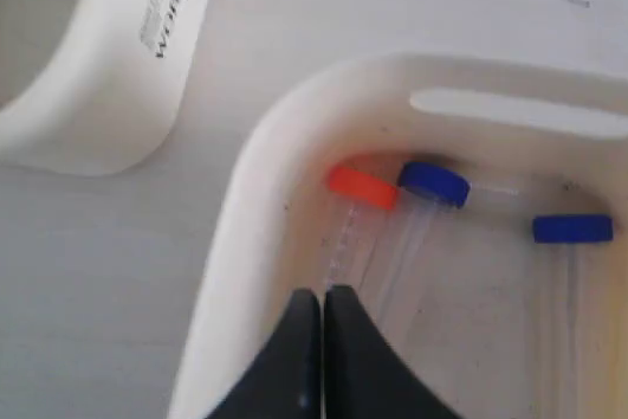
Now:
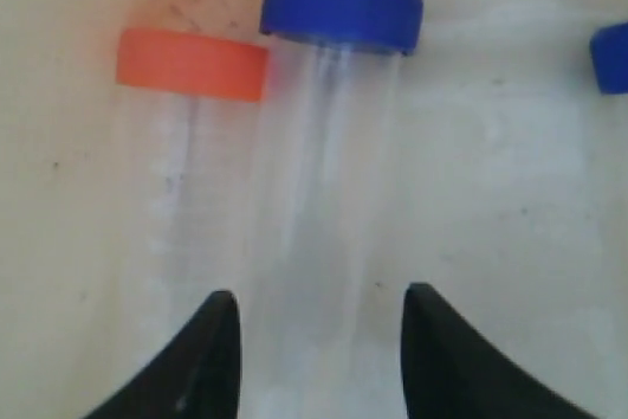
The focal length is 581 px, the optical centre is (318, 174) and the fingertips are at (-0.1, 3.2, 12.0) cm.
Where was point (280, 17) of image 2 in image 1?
[413, 180]
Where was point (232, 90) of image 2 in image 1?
[380, 204]
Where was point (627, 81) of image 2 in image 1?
[545, 238]
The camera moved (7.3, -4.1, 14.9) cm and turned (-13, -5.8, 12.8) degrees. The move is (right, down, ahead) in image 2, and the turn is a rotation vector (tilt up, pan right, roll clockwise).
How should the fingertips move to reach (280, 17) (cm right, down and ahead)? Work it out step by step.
Match in image 1: (413, 180)
Lens distortion: small
Corrected for the turn = (413, 180) rotated by (13, 5.8, -12.8) degrees = (462, 16)
Parallax in x = 462 − 280 = 182 px
Pixels from centre = 462 − 318 = 144 px
Depth = (focal length × move right − pixels from centre × move ahead) ÷ parallax = (581 × 7.3 − 144 × 14.9) ÷ 182 = (4241.3 − 2145.6) ÷ 182 = 2095.7 ÷ 182 = 11.5 cm
Right of the camera = (x − centre x) × depth ÷ focal length = (280 − 318) × 11.5 ÷ 581 = -0.8 cm
Down from the camera = (y − centre y) × depth ÷ focal length = (17 − 174) × 11.5 ÷ 581 = -3.1 cm
Offset = (right, down, depth) − fingertips = (-0.8, -3.1, 11.5) − (-0.1, 3.2, 12.0) = (-0.7, -6.3, -0.5) cm
Between the fingers? no
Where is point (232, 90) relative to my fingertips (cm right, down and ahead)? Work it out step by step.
Match in image 1: (380, 204)
Lens distortion: small
Corrected for the turn = (380, 204) rotated by (13, 5.8, -12.8) degrees = (432, 50)
Parallax in x = 432 − 232 = 200 px
Pixels from centre = 432 − 318 = 114 px
Depth = (focal length × move right − pixels from centre × move ahead) ÷ parallax = (581 × 7.3 − 114 × 14.9) ÷ 200 = (4241.3 − 1698.6) ÷ 200 = 2542.7 ÷ 200 = 12.7 cm
Right of the camera = (x − centre x) × depth ÷ focal length = (232 − 318) × 12.7 ÷ 581 = -1.9 cm
Down from the camera = (y − centre y) × depth ÷ focal length = (90 − 174) × 12.7 ÷ 581 = -1.8 cm
Offset = (right, down, depth) − fingertips = (-1.9, -1.8, 12.7) − (-0.1, 3.2, 12.0) = (-1.8, -5.0, 0.7) cm
Between the fingers? no
